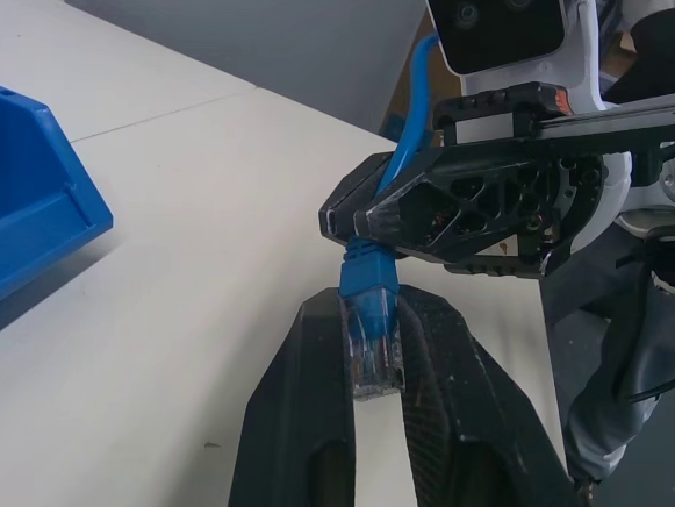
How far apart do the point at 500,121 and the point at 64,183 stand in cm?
20.0

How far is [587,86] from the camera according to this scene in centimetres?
14.8

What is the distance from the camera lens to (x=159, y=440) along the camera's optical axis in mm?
184

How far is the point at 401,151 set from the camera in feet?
0.417

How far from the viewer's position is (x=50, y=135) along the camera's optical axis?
215 mm

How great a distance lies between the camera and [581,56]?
5.68 inches

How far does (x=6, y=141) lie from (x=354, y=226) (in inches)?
8.14

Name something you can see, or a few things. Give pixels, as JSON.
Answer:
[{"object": "blue cable", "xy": [417, 114]}]

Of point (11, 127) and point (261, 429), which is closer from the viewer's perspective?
point (261, 429)

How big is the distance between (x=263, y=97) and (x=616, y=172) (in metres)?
0.534

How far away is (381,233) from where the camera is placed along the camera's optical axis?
0.351 ft

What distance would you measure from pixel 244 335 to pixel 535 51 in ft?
0.613

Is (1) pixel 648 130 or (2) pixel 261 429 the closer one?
(2) pixel 261 429

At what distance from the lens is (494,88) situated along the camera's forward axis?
15.5cm

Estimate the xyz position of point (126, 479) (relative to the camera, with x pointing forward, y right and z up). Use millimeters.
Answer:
(168, -79, -85)

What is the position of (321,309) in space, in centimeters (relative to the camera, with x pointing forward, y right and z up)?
(8.3, -0.3, -1.0)

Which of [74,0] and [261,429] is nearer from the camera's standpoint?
[261,429]

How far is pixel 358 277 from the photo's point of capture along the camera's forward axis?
9.9 cm
